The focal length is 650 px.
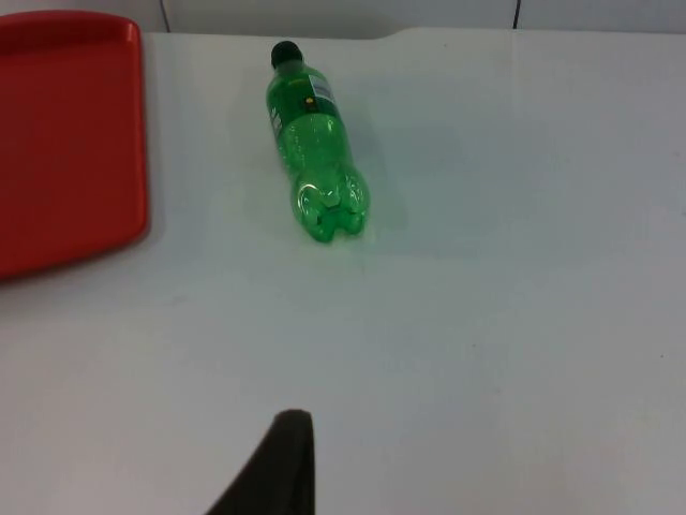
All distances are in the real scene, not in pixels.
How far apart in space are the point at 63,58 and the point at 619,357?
0.63m

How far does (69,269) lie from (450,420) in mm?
315

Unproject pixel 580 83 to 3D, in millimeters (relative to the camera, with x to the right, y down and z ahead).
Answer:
(232, -188, 641)

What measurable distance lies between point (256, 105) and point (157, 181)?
133mm

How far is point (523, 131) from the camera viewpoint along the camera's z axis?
23.53 inches

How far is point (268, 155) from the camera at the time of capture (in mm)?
594

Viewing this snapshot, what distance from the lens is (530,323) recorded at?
461 millimetres

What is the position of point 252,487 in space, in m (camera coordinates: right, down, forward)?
(-0.012, 0.029, 0.089)

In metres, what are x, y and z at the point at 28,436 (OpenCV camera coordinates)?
(-0.201, 0.103, 0.423)

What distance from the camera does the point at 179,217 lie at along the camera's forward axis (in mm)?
547

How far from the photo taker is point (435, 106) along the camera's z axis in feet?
2.06

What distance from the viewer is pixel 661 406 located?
0.42 metres

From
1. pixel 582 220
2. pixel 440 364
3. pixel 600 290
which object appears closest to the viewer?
pixel 440 364

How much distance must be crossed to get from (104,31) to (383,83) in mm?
314

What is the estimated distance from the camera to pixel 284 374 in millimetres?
442

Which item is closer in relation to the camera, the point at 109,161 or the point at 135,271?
the point at 135,271

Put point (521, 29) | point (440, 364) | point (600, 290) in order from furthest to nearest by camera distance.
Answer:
1. point (521, 29)
2. point (600, 290)
3. point (440, 364)

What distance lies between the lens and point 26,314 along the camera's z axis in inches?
19.25

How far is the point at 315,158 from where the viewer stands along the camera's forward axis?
1.684 ft

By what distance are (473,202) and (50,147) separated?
0.39m

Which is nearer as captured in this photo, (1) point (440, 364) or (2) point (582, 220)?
(1) point (440, 364)

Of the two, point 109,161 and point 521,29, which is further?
point 521,29

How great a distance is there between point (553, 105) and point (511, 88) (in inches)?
1.79
